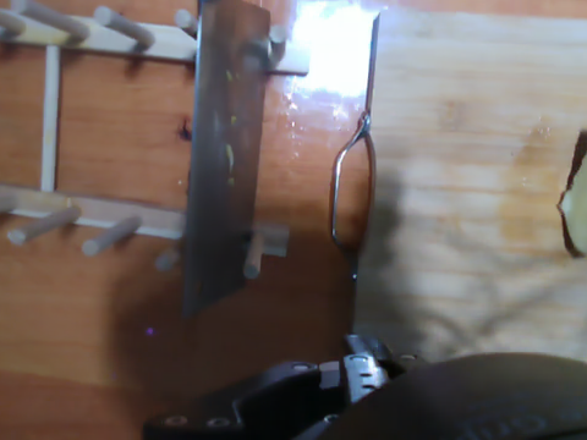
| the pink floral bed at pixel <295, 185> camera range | not in the image |
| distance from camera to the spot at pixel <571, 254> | 38.7 cm |
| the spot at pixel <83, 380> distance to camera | 41.4 cm |
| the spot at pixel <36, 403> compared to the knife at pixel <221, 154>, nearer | the knife at pixel <221, 154> |
